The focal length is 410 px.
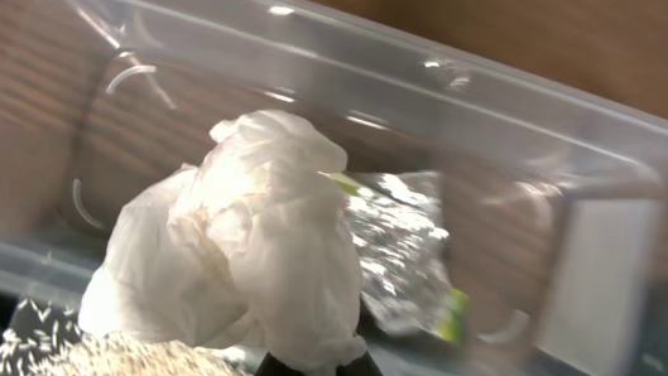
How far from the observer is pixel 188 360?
22.7 centimetres

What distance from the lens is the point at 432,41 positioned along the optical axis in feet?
0.844

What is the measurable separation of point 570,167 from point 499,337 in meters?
0.113

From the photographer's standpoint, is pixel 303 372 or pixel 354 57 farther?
pixel 354 57

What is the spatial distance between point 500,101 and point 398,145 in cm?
7.1

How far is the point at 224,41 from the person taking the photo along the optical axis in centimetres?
24.4

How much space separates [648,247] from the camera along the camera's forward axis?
259mm

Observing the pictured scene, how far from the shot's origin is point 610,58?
0.877ft

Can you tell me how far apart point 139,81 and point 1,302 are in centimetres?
14.7

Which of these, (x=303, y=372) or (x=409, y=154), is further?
(x=409, y=154)

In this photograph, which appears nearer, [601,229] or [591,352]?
[591,352]

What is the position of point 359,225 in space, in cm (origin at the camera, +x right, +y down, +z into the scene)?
(1.3, 2.0, 22.5)

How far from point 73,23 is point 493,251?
0.284 meters

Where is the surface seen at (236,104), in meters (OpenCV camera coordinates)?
(-0.058, -0.050, 0.241)

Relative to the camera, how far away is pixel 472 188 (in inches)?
9.89

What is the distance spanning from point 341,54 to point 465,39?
7.9 cm

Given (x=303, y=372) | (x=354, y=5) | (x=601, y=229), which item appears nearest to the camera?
(x=303, y=372)

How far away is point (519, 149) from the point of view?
256 mm

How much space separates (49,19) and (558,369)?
0.365m

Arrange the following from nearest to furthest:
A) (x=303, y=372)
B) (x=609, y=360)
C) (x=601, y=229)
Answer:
(x=303, y=372)
(x=609, y=360)
(x=601, y=229)

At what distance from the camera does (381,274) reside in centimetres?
22.4

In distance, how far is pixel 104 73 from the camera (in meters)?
0.235

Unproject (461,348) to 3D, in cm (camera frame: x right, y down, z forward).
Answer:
(7.5, 9.5, 24.3)
